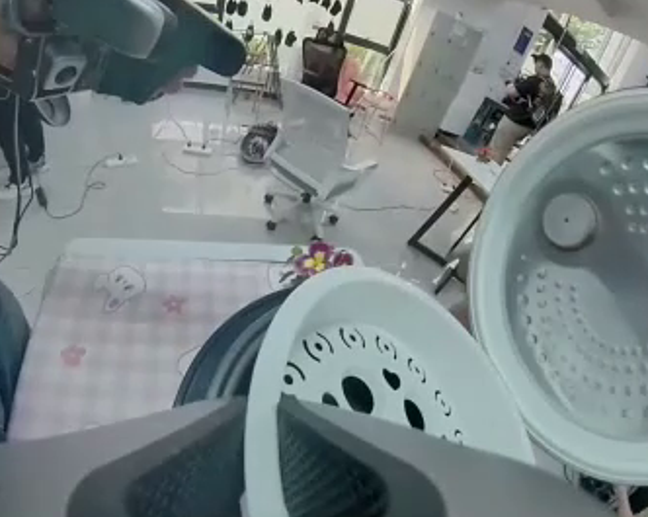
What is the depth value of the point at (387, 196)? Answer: Around 272.5 centimeters.
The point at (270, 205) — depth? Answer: Somewhere near 204.4 centimeters.
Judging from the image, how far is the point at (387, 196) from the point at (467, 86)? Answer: About 285.1 centimeters apart.
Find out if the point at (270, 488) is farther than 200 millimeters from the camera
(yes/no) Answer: no
